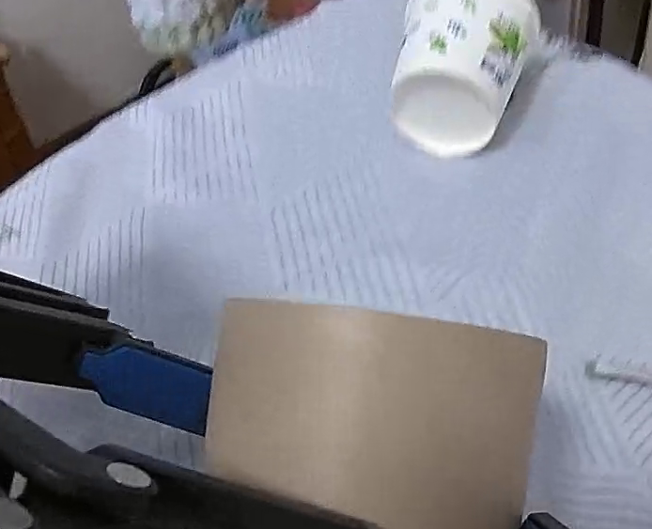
Of point 395,165 and point 574,512, is the latter farther from the camera? Write 1 for yes and 0 for no.
Answer: 0
From this vantage point, how far off is point 625,194? A rough figure will do. Say it as you would aloud.
Answer: twelve inches
Estimate how far from the lens point 622,442 is. A rough figure will do. Say it as you would aloud.
Answer: nine inches
Could you estimate how far point 377,210 is from the camera? A rough figure will do. Say it as you would aloud.
Answer: twelve inches
Kindly provide the distance between point 395,165 and point 397,488. A rough figure will do. Say it as you would aloud.
Answer: ten inches
